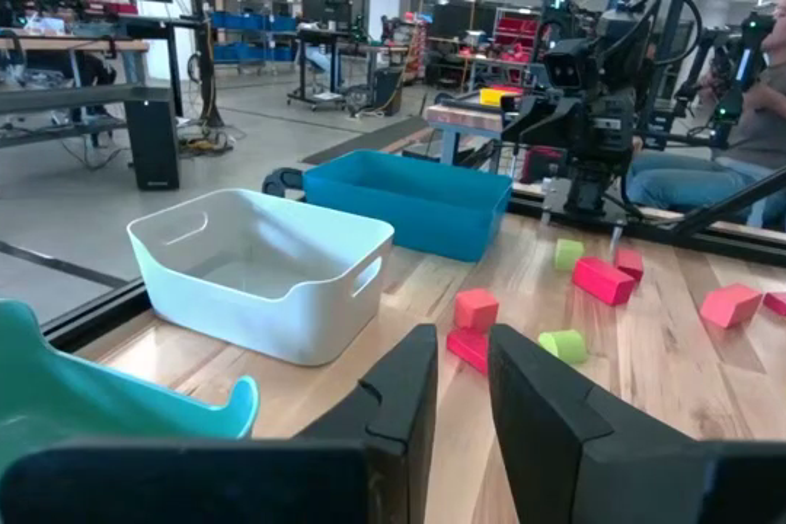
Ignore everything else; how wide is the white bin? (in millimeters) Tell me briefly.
Probably around 199mm.

